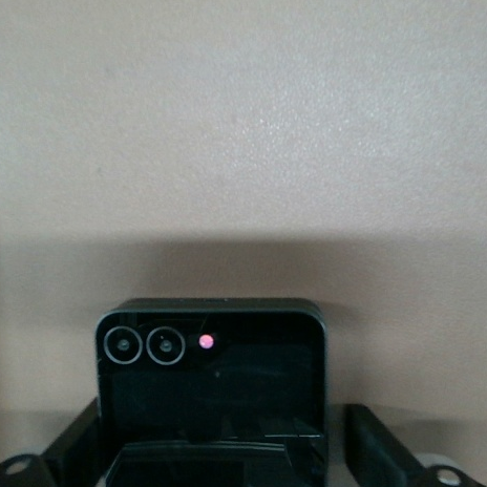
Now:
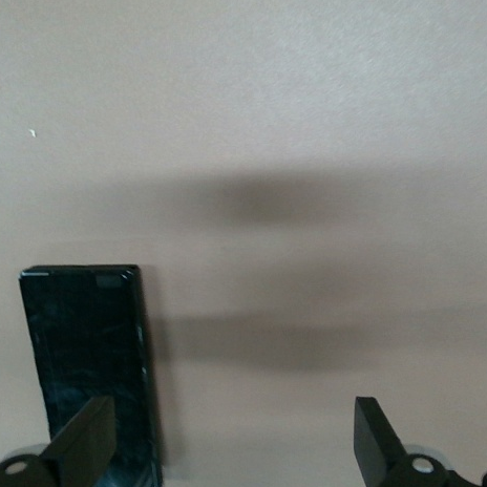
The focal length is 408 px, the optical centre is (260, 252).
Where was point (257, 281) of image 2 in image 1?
[157, 235]
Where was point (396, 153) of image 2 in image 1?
[402, 12]
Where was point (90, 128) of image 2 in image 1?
out of view
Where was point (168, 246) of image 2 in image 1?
[9, 164]
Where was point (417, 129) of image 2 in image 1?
out of view
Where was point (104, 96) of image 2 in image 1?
out of view
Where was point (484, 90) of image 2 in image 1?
out of view
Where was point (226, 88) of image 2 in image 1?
out of view
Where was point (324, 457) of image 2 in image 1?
out of view
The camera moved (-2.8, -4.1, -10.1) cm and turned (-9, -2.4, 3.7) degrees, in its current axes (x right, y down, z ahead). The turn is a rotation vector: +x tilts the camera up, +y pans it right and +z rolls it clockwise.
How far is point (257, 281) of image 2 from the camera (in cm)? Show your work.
Same point in image 1: (157, 235)
Lens distortion: small
Without the rotation = (157, 235) rotated by (9, 2.4, -3.7) degrees = (170, 177)
Disparity in y = 177 - 281 = -104 px
Pixels from centre = 177 - 252 = -75 px
Depth = (focal length * move down - pixels from centre * move ahead) / disparity = (408 * (-4.1) - (-75) * (-10.1)) / (-104) = (-1672.8 - 757.5) / (-104) = -2430.3 / (-104) = 23.4 cm
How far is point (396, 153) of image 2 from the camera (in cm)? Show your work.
Same point in image 1: (402, 12)
Lens distortion: small
Without the rotation = (402, 12) rotated by (9, 2.4, -3.7) degrees = (420, -100)
Disparity in y = -100 - 153 = -253 px
Pixels from centre = -100 - 252 = -352 px
Depth = (focal length * move down - pixels from centre * move ahead) / disparity = (408 * (-4.1) - (-352) * (-10.1)) / (-253) = (-1672.8 - 3555.2) / (-253) = -5228 / (-253) = 20.7 cm
